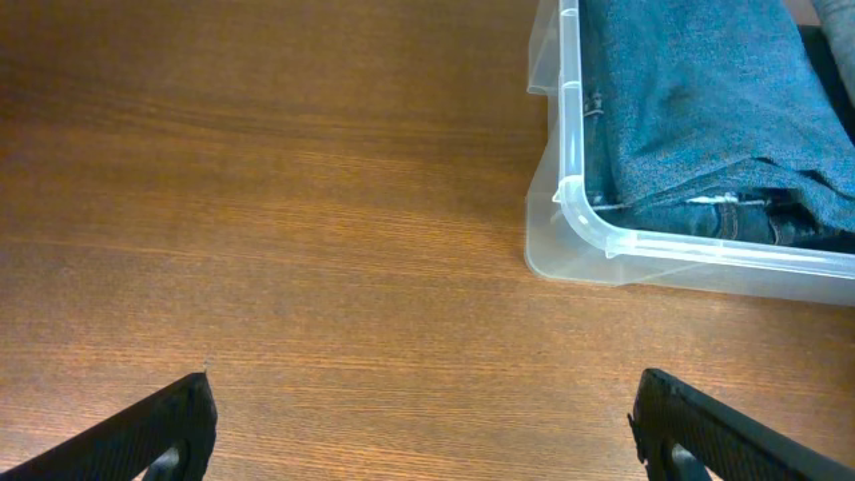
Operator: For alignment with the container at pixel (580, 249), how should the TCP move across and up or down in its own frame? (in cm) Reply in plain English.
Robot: To center the container at pixel (580, 249) on the tool axis, the gripper moves 7.5cm to the right and 2.4cm down.
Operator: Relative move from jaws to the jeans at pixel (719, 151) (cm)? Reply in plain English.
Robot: The jeans at pixel (719, 151) are 14.7cm to the right, 1.8cm up and 14.4cm forward.
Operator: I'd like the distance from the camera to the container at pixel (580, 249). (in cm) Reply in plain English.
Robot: That's 21.1cm.
